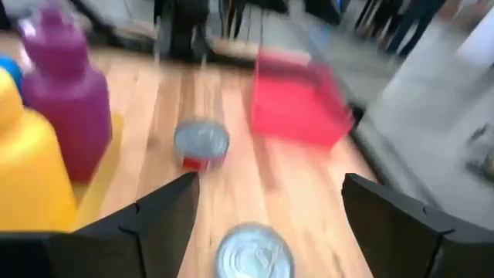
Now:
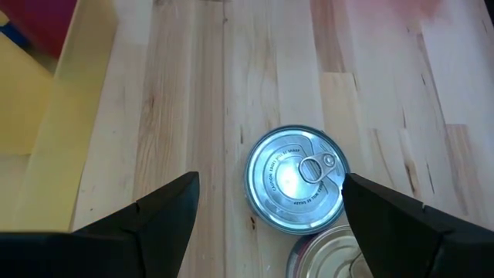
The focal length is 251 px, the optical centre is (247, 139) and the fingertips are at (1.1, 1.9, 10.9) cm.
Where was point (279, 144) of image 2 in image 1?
[240, 244]
